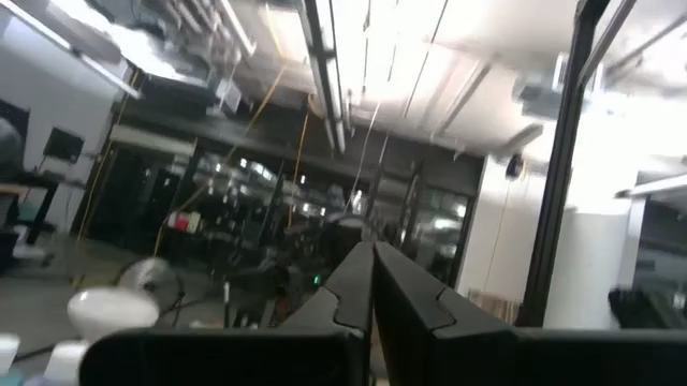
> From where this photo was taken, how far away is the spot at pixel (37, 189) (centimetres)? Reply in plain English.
In this image, the depth of the spot at pixel (37, 189) is roughly 352.2cm.
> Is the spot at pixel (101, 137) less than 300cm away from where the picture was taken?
No
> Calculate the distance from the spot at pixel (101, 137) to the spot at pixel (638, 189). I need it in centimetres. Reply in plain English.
The segment joining the spot at pixel (101, 137) and the spot at pixel (638, 189) has a length of 622.0cm.
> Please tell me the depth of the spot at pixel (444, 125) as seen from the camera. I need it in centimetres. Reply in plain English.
From where the picture was taken, the spot at pixel (444, 125) is about 426.9cm away.
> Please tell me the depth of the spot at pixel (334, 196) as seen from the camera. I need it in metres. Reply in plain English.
The camera sees the spot at pixel (334, 196) at a depth of 4.661m.
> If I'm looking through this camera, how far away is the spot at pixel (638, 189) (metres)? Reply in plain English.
In this image, the depth of the spot at pixel (638, 189) is roughly 3.161m.
